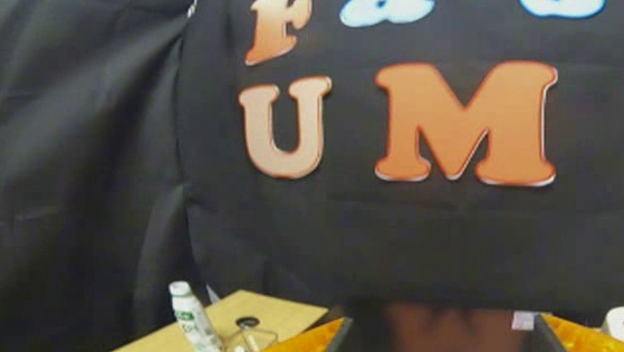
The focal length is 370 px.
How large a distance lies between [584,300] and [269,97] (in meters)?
1.013

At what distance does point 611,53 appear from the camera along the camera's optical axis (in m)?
0.542

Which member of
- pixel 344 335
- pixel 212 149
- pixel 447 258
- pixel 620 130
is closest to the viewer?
pixel 344 335

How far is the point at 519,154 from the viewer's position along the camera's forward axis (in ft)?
2.205

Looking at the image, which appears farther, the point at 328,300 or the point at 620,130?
the point at 328,300

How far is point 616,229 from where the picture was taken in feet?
1.837

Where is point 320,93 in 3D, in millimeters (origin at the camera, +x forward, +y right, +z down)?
(932, 13, -242)

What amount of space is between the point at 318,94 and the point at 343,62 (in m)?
0.114

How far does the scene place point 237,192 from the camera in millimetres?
1144

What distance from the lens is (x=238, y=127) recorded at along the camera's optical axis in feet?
3.651

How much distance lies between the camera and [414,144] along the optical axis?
2.636 feet

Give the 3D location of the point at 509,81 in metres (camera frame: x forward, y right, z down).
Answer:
(0.669, 0.400, -0.242)

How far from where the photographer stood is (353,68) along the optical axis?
34.47 inches

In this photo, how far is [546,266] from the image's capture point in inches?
25.67

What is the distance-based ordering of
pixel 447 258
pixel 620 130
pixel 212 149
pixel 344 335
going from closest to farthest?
pixel 344 335
pixel 620 130
pixel 447 258
pixel 212 149

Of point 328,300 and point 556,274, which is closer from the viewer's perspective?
point 556,274

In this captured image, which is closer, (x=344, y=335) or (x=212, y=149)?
(x=344, y=335)

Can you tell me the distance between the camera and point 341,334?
13.0 centimetres

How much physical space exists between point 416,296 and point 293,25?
0.907m

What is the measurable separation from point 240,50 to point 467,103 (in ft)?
2.381

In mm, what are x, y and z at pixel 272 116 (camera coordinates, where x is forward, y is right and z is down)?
(1027, -118, -188)

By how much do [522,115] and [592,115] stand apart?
0.152 meters

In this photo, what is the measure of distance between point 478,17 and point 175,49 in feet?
3.462
